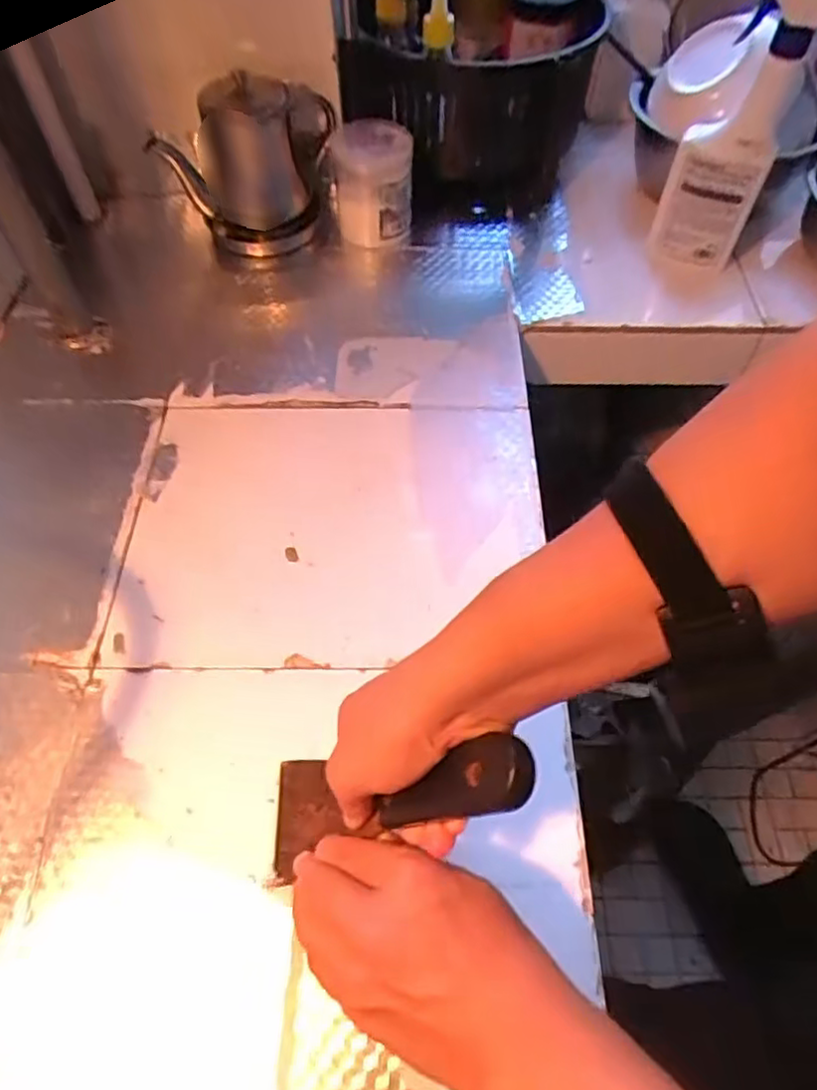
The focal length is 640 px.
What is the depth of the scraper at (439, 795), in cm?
33.7
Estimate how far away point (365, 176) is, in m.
0.646
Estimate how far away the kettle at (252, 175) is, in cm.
66.7
